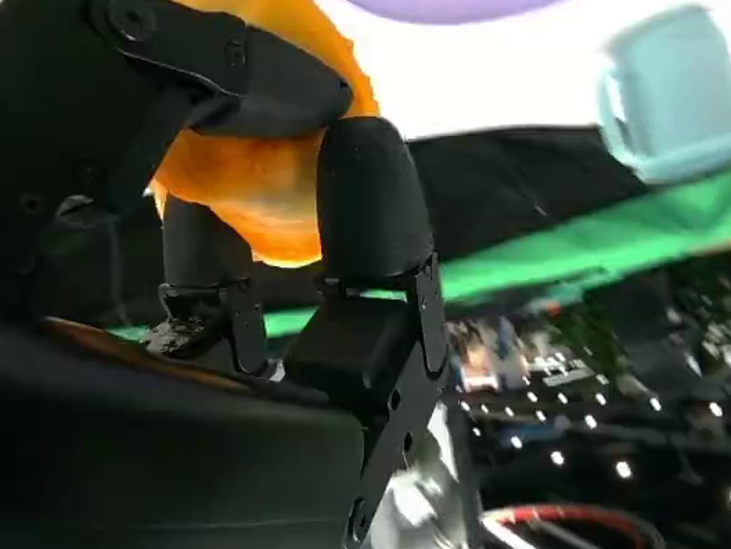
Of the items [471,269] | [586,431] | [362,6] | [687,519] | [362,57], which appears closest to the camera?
[362,6]

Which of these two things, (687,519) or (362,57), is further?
(687,519)

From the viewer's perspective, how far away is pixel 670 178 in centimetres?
40.4

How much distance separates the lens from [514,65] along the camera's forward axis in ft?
1.262

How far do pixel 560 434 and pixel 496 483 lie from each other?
27.64 inches

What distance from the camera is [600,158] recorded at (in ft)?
3.072

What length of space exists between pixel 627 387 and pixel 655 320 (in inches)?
105.14

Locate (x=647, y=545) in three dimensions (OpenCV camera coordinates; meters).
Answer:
(2.012, 1.938, 3.788)

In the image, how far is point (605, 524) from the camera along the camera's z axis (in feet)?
13.414

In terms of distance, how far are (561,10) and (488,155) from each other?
1.956ft

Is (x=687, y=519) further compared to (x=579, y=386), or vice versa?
(x=579, y=386)

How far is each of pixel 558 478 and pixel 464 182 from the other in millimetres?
4351

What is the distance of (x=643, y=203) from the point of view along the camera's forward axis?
0.941 metres

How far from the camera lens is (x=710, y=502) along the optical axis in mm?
3863

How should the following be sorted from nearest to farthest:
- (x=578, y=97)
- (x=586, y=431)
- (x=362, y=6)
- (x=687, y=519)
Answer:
(x=362, y=6)
(x=578, y=97)
(x=687, y=519)
(x=586, y=431)

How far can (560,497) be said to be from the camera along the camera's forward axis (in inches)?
176.56

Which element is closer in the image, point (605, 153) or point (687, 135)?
point (687, 135)

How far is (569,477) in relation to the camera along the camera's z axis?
14.785 ft

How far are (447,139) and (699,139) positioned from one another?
0.592m

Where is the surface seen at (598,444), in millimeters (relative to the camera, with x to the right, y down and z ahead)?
(1961, 1430, 4500)

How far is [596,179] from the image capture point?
3.058 ft

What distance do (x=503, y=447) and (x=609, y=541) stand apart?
1.100m

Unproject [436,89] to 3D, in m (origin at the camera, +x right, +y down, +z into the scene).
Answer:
(0.052, -0.135, 0.396)
